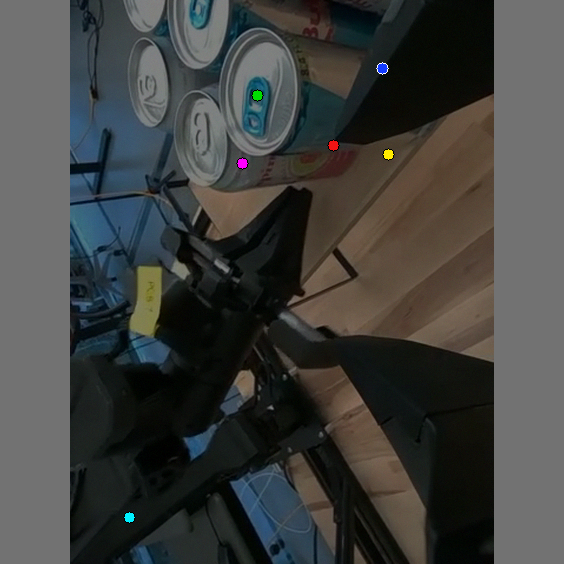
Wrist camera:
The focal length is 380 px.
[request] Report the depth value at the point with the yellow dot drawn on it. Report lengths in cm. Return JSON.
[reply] {"result_cm": 27.2}
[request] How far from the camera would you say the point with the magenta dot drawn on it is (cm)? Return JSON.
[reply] {"result_cm": 21.6}
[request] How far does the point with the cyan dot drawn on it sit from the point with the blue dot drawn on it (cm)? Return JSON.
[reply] {"result_cm": 54.4}
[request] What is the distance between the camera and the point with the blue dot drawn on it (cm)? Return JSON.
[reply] {"result_cm": 7.2}
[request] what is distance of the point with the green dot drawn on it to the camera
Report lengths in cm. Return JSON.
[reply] {"result_cm": 16.5}
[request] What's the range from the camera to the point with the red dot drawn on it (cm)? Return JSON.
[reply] {"result_cm": 18.4}
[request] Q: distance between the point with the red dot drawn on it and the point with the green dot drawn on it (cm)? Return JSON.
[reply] {"result_cm": 4.3}
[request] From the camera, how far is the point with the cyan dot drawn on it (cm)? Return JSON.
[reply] {"result_cm": 46.2}
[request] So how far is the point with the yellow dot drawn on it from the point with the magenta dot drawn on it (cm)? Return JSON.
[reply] {"result_cm": 11.7}
